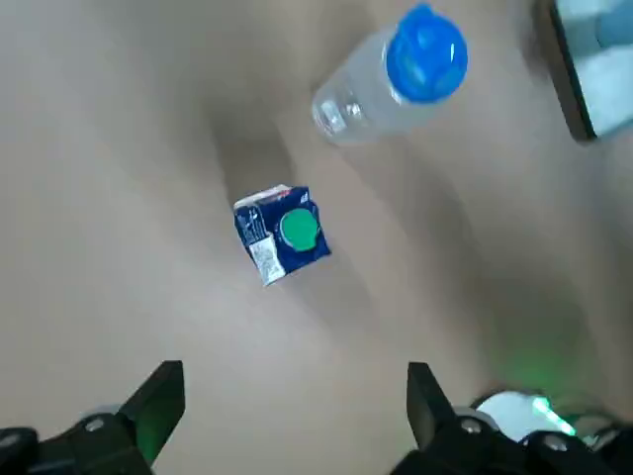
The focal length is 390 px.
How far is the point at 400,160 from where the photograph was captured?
554 mm

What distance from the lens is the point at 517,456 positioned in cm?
9.3

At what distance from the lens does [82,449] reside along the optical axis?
0.280 ft

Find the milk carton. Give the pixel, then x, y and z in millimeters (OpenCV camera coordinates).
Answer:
(281, 232), at (-32, -10, 335)

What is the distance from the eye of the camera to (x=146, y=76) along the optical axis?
46.4 cm

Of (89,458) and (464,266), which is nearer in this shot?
(89,458)

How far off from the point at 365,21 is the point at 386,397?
55.4 centimetres

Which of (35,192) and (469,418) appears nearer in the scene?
(469,418)

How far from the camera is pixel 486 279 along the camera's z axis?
2.026 feet

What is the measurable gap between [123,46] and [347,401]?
573 mm

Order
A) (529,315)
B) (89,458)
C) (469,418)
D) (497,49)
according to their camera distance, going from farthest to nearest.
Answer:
(529,315), (497,49), (469,418), (89,458)

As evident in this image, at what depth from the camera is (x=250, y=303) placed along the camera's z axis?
1.759 ft

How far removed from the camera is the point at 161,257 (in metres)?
0.500

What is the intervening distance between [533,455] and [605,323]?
766 mm

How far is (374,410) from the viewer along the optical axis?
608 millimetres

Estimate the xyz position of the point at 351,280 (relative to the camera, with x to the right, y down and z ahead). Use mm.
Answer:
(49, 55, 565)

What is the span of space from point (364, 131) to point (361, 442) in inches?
19.11

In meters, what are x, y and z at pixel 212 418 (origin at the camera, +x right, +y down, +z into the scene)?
(-0.152, 0.252, 0.549)
